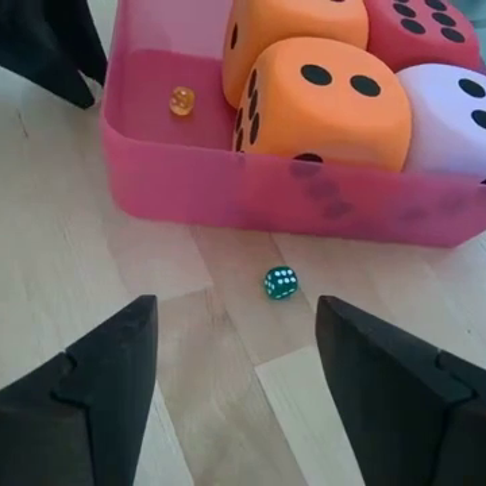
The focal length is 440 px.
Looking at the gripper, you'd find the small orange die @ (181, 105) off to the left in this shot.
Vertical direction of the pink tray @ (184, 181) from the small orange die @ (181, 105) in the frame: down
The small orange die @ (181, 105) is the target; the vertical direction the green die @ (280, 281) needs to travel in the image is up.
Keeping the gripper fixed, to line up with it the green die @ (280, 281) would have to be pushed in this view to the left.
